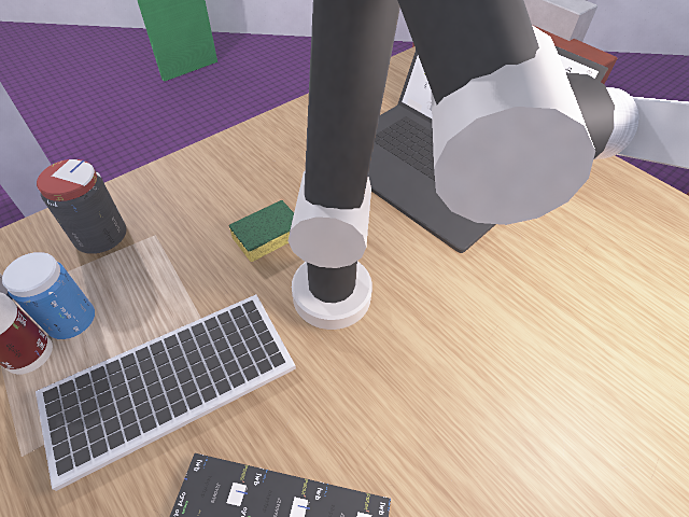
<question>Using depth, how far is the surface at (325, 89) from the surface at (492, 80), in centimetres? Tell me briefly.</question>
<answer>I'd say 17.2cm.</answer>
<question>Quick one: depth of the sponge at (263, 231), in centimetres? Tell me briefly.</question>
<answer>I'd estimate 72.8cm.</answer>
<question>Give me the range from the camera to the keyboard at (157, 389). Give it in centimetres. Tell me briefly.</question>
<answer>It's about 57.9cm away.</answer>
